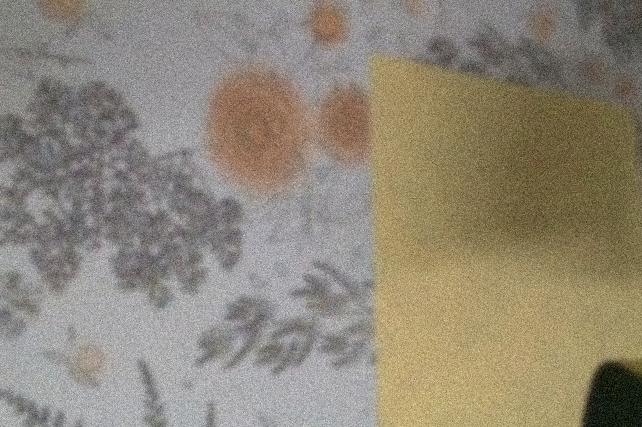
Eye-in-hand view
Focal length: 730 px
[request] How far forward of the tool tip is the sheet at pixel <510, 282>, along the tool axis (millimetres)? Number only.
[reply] 182
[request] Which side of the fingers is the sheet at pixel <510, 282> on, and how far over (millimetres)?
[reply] 123 to the right
